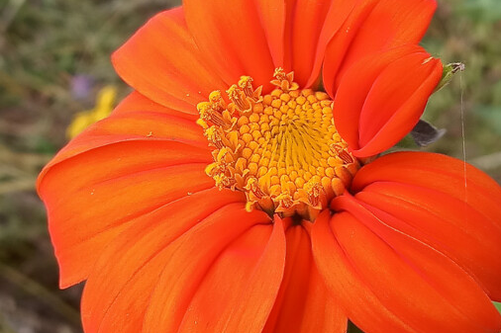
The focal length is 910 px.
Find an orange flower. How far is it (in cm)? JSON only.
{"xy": [273, 199], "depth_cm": 13.6}
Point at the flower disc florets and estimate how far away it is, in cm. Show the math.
Location: (276, 145)
Opposite edges: (210, 97), (342, 192)
Size in the image = √((342 − 210)² + (192 − 97)²) = 163 px
Physical size ≈ 2.5 cm
Depth = focal length × physical size ÷ size in the image = 910 × 2.5 ÷ 163 = 14.0 cm
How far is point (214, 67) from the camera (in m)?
0.142
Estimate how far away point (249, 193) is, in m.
0.135
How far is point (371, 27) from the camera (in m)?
0.130
